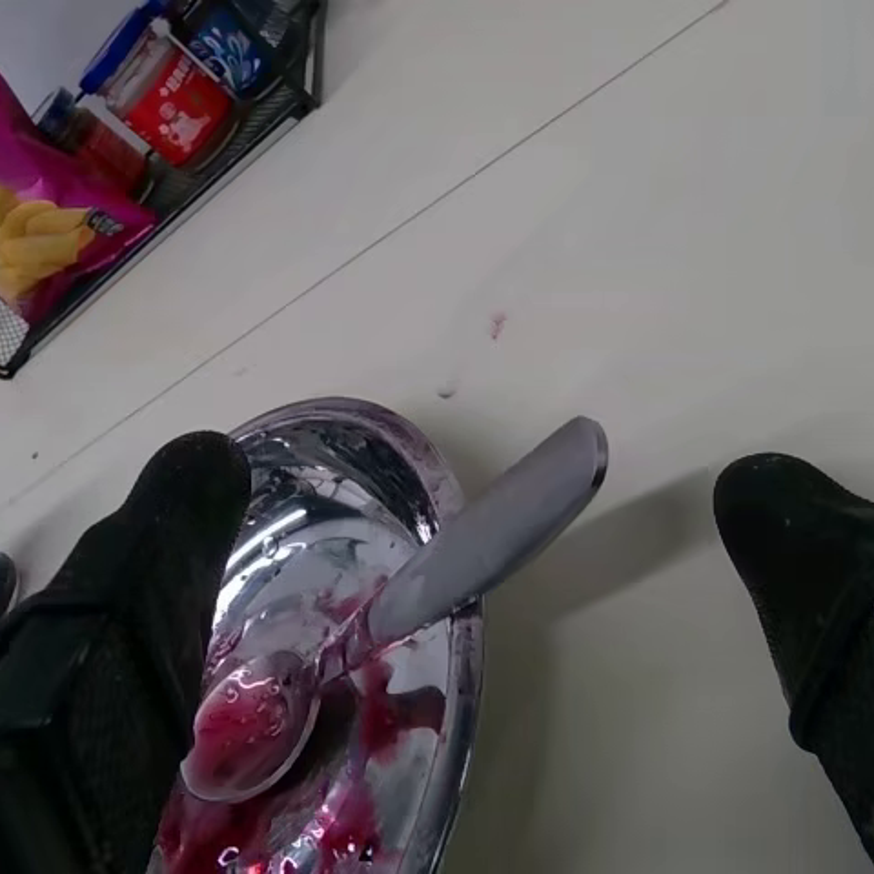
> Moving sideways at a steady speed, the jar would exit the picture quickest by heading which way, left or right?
left
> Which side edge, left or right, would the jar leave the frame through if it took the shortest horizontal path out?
left
